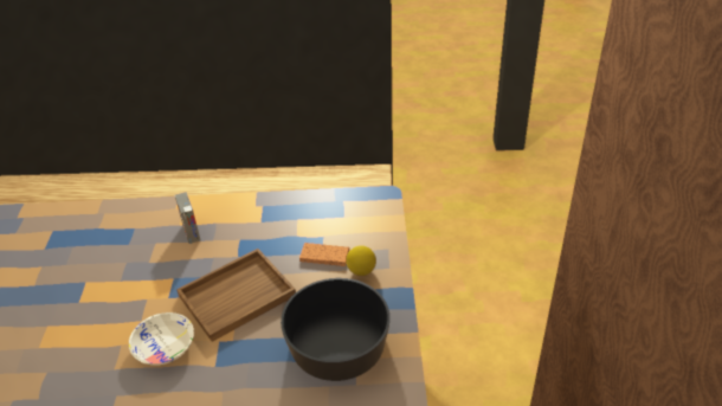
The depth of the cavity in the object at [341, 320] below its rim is 0.042 metres.
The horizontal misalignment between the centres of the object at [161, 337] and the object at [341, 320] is 0.211 metres.
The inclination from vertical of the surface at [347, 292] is 9 degrees.
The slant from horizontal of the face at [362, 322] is 0 degrees.
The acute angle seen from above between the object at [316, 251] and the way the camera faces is 78 degrees.
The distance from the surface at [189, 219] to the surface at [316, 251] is 0.181 metres.
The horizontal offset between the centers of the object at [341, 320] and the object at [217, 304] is 0.154 metres.
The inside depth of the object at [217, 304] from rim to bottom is 0.010 metres.
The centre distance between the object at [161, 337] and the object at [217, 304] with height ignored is 0.111 metres.
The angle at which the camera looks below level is 40 degrees.
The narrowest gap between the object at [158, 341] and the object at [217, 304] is 0.011 metres.
